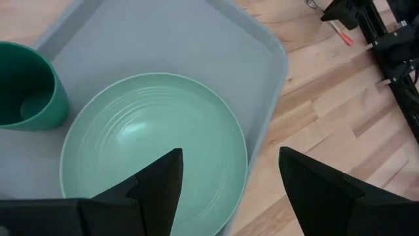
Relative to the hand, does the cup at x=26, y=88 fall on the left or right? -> Left
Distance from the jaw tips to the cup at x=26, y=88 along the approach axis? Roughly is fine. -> 6 in
